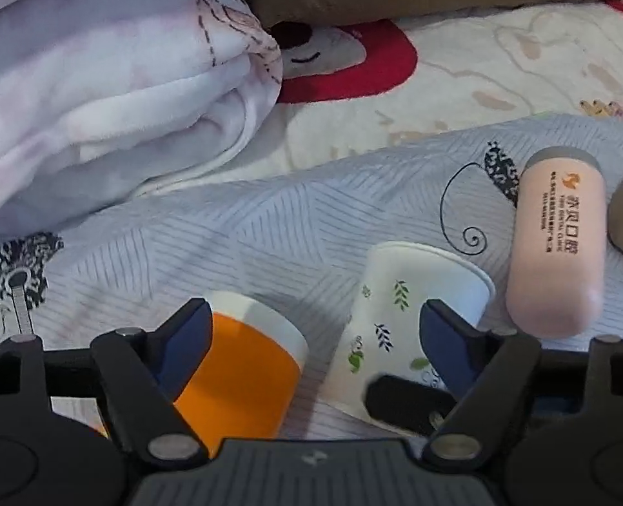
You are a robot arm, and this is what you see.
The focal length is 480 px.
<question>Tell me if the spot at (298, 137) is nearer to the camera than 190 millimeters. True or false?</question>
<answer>false</answer>
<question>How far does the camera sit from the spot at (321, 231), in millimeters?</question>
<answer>~290 millimeters</answer>
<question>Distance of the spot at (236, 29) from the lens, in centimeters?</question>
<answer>~24.1 centimeters</answer>
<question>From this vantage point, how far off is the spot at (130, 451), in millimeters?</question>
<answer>~64 millimeters</answer>
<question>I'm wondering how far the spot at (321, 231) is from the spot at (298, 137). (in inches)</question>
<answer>~3.3 inches</answer>
